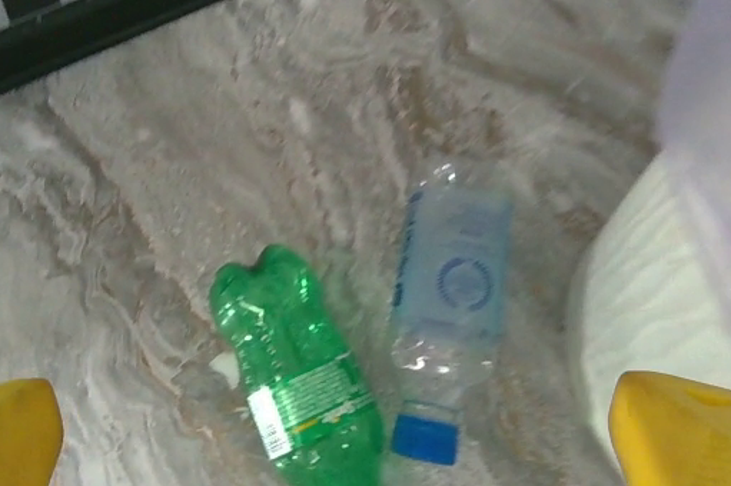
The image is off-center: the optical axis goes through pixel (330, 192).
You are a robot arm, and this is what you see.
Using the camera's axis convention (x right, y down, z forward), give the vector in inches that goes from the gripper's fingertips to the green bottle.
[-0.3, 2.6, 6.5]

